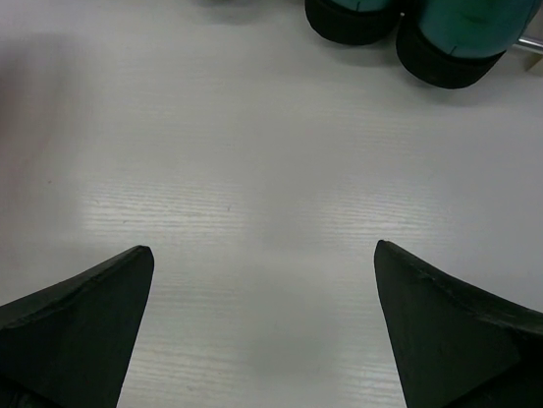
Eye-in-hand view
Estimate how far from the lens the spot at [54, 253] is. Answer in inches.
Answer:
roughly 12.6 inches
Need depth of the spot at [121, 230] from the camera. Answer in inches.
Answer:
roughly 12.5 inches
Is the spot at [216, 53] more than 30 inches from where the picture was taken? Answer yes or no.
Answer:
no
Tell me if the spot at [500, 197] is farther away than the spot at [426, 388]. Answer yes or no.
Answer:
yes
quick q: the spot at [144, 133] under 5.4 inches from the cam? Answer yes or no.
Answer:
no
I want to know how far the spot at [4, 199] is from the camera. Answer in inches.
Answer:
roughly 12.9 inches
